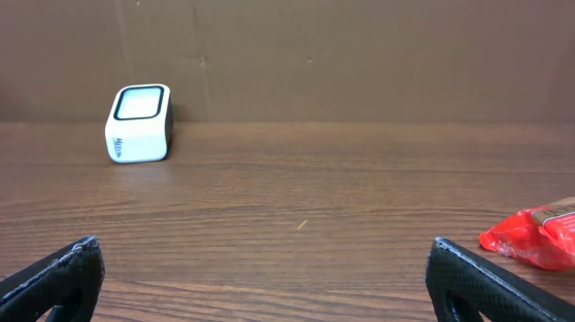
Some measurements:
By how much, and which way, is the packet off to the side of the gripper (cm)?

23.4 cm right

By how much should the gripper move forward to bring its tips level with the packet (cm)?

14.7 cm

